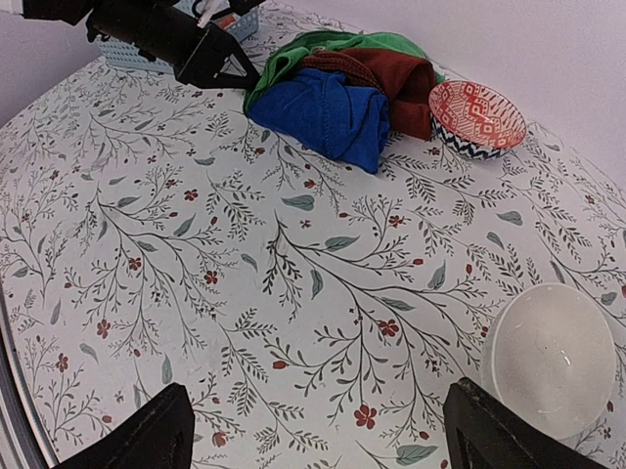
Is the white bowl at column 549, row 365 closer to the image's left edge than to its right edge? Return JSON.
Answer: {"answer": "no"}
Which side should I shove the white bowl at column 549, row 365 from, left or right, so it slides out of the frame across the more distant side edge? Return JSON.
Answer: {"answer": "right"}
